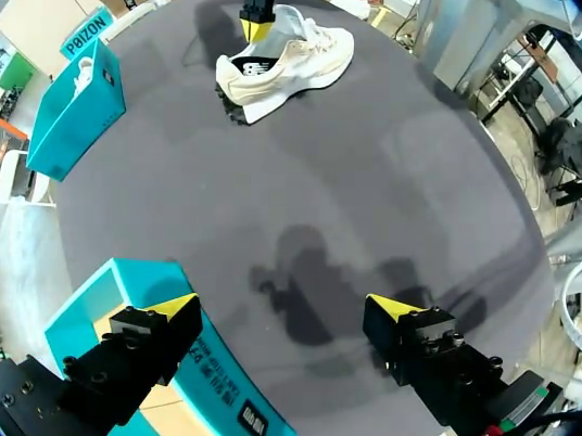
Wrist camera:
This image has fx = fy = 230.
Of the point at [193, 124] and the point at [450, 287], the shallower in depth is the point at [450, 287].
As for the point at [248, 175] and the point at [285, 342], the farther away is the point at [248, 175].
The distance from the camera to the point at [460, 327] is 274 millimetres.
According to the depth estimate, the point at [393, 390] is 264 millimetres from the camera.
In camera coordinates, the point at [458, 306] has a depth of 282 millimetres.
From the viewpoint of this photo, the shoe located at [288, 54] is 276 millimetres away.
